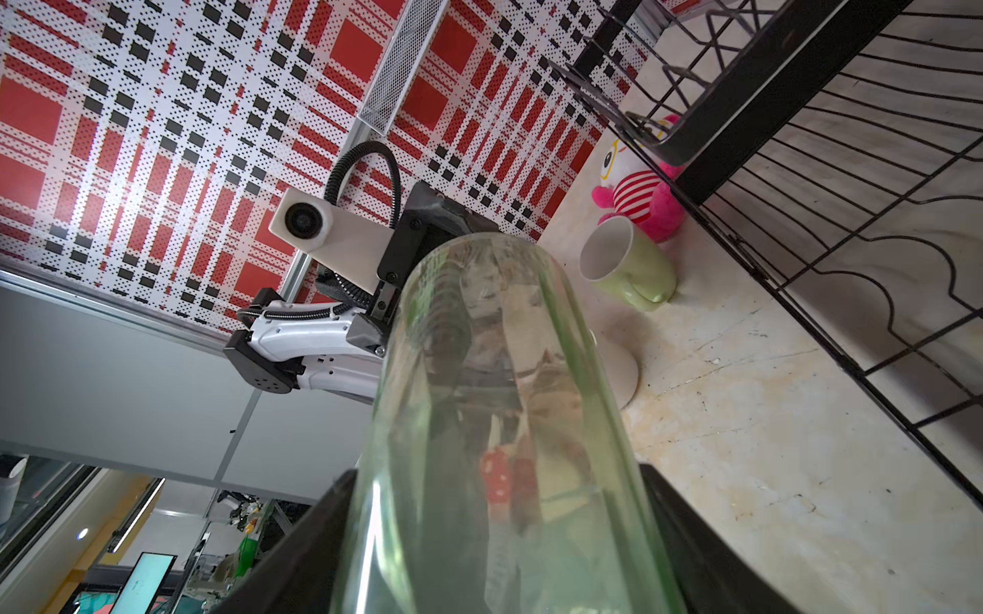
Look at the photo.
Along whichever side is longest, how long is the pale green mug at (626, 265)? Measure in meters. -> 0.118 meters
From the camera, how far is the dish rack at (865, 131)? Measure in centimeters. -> 31.6 centimeters
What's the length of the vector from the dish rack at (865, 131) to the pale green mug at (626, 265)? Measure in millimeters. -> 234 millimeters
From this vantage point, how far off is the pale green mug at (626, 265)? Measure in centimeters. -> 38.0 centimeters
